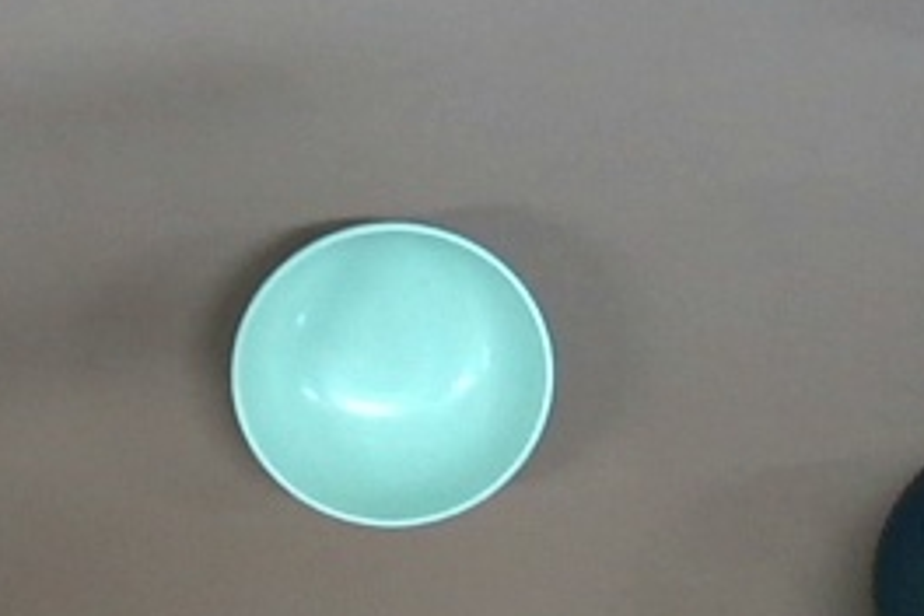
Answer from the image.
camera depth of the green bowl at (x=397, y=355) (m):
0.616
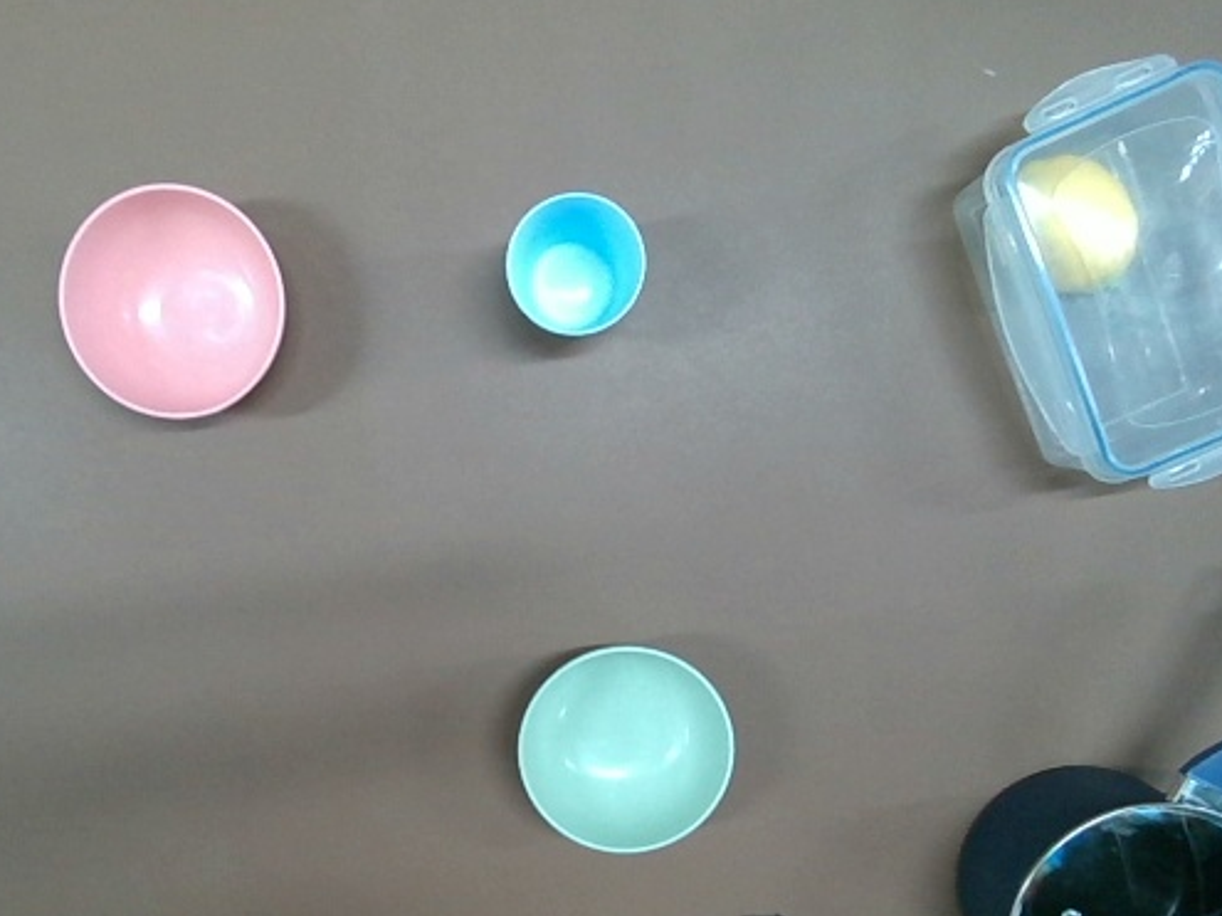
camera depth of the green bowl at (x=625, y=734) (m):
0.644
